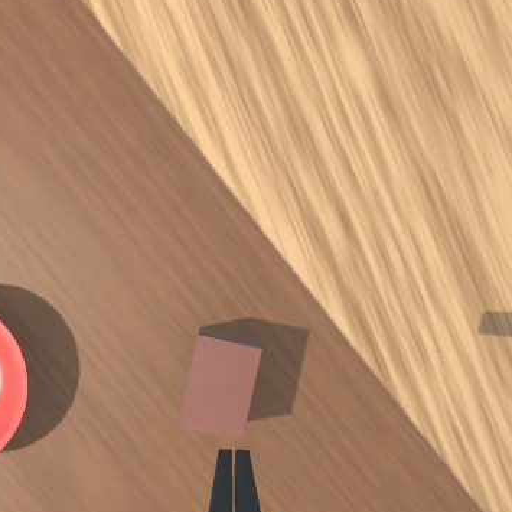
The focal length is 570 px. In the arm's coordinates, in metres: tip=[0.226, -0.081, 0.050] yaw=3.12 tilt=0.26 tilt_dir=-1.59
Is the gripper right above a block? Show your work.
Block: pixel (221, 382)
Spot straight below the gripper: (229, 380)
Error right in the picture ≈ -0.004 m
Error up in the picture ≈ -0.001 m
Picture right, in the arm's axes = (cos(yaw), sin(yaw)) = (cos(3.12), sin(3.12)) = (-1.000, 0.022)
Picture up, in the arm's axes = (-sin(yaw), cos(yaw)) = (-0.022, -1.000)
Move = error right × picture right + error up × picture up = -0.004 × (-1.000, 0.022) + (-0.001) × (-0.022, -1.000) = (0.004, 0.001) m
New position = tip + move = (0.226, -0.081) + (0.004, 0.001) = (0.230, -0.080) m
Distance to move = √(0.004² + 0.001²) = 0.004 m
Lined up (within 0.02 m)? 0.004 < 0.02, so yes
